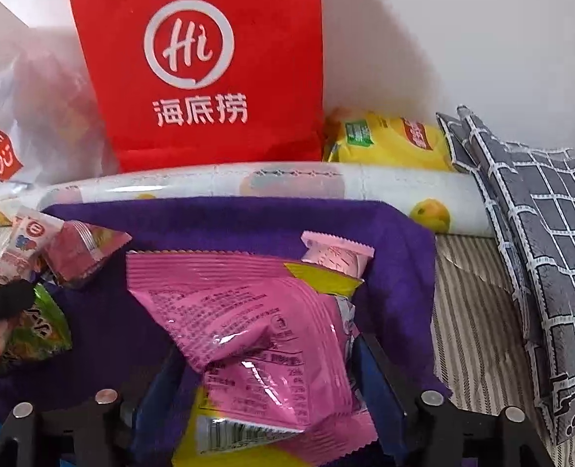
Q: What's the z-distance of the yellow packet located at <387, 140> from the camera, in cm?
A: 29.1cm.
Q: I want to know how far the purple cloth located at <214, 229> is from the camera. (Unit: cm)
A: 24.3cm.
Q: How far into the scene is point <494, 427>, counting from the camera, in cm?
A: 6.0cm.
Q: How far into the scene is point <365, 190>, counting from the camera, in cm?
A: 23.8cm.
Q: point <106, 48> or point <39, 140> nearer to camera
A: Point <106, 48>.
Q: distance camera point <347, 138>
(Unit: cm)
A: 28.8cm.
